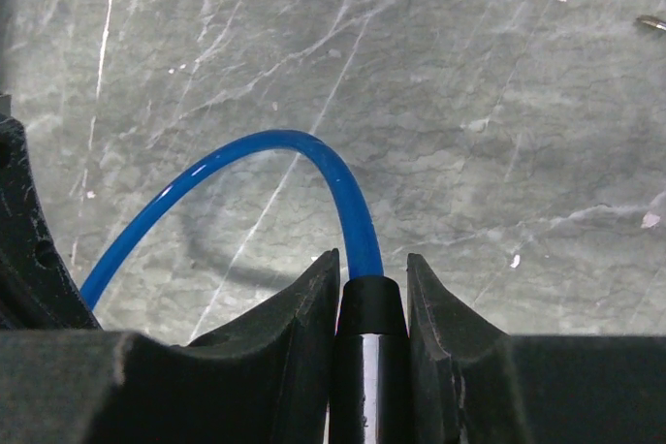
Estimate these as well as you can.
Need the left-right offset of the green-handled screwdriver at column 648, row 19 wrt the fingertips. In inches, please.
Answer:
5.8 in right
How far does the TCP still need to travel forward to reach the level of the green-handled screwdriver at column 648, row 19? In inches, please.
Answer:
Around 5.6 in
